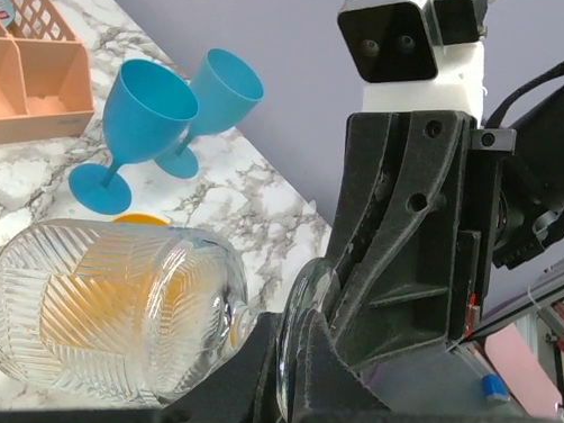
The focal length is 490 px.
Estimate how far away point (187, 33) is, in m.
0.833
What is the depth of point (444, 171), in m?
0.198
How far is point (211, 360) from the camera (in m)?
0.162
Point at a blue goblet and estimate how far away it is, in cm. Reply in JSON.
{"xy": [227, 86], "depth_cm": 57.4}
